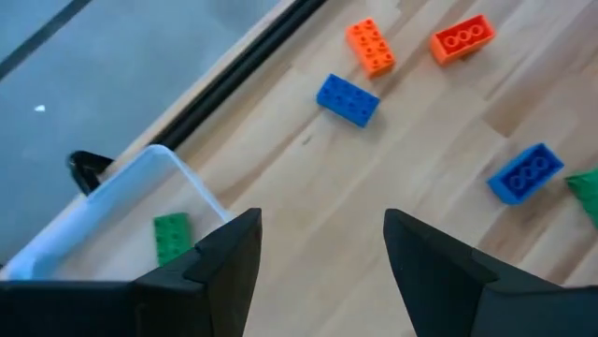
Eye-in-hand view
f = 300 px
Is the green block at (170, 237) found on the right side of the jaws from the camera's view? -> Nope
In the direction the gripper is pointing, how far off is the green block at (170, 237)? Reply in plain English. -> Ignoring sideways offset, the green block at (170, 237) is ahead of the fingertips along the gripper's axis by 17.6 cm.
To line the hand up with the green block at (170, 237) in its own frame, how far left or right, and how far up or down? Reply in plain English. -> Aligning the claw with the green block at (170, 237) in the tool frame takes 14.7 cm to the left and 11.7 cm down.
